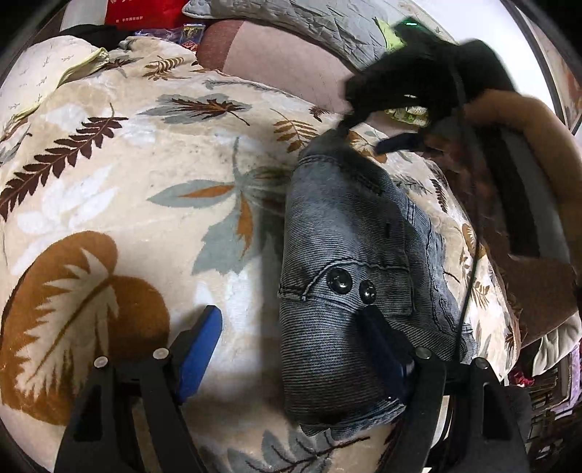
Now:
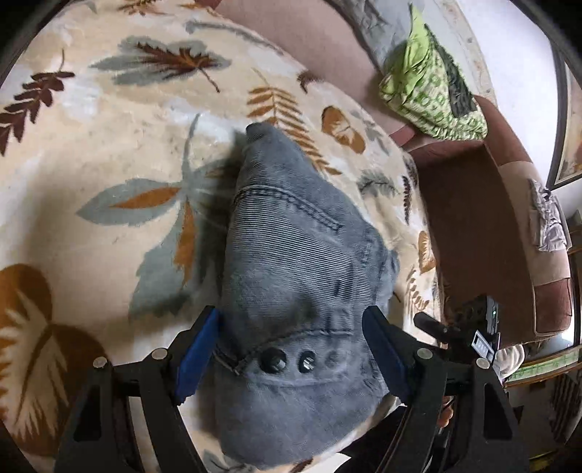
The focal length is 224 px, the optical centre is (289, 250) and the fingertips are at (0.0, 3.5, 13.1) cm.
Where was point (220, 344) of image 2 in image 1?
[283, 280]
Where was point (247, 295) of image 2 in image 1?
[309, 227]
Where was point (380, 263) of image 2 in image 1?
[426, 231]
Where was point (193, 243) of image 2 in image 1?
[251, 222]
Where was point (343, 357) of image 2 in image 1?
[405, 291]
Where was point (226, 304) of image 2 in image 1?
[289, 240]
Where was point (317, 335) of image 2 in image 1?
[375, 268]
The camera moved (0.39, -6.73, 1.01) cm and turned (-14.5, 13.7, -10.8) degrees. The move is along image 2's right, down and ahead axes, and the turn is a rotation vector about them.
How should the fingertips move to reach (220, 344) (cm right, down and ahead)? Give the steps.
Same point in image 1: (283, 280)
Lens distortion: noticeable, but triangulation still works here
Corrected for the turn = (283, 280) rotated by (14.5, -13.7, 10.8) degrees = (228, 216)
Parallax in y = 216 - 344 = -128 px
Pixels from centre = 216 - 250 = -34 px
Depth = (focal length * move down - pixels from centre * move ahead) / parallax = (224 * (-6.73) - (-34) * 1.01) / (-128) = (-1507.52 - (-34.34)) / (-128) = -1473.18 / (-128) = 11.5 cm
Right of the camera ~ -4.0 cm
Down from the camera ~ 5.4 cm
From the fingertips = (right, down, depth) - fingertips = (-4.0, 5.4, 11.5) - (0.0, 3.5, 13.1) = (-4.0, 1.9, -1.6) cm
Between the fingers? maybe
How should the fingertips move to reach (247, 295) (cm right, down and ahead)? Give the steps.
Same point in image 1: (309, 227)
Lens distortion: small
Corrected for the turn = (309, 227) rotated by (14.5, -13.7, 10.8) degrees = (265, 166)
Parallax in y = 166 - 295 = -129 px
Pixels from centre = 166 - 250 = -84 px
Depth = (focal length * move down - pixels from centre * move ahead) / parallax = (224 * (-6.73) - (-84) * 1.01) / (-129) = (-1507.52 - (-84.84)) / (-129) = -1422.68 / (-129) = 11.0 cm
Right of the camera = (x - centre x) * depth / focal length = (247 - 289) * 11.0 / 224 = -2.1 cm
Down from the camera = (y - centre y) * depth / focal length = (295 - 250) * 11.0 / 224 = 2.2 cm
From the fingertips = (right, down, depth) - fingertips = (-2.1, 2.2, 11.0) - (0.0, 3.5, 13.1) = (-2.1, -1.3, -2.1) cm
Between the fingers? maybe
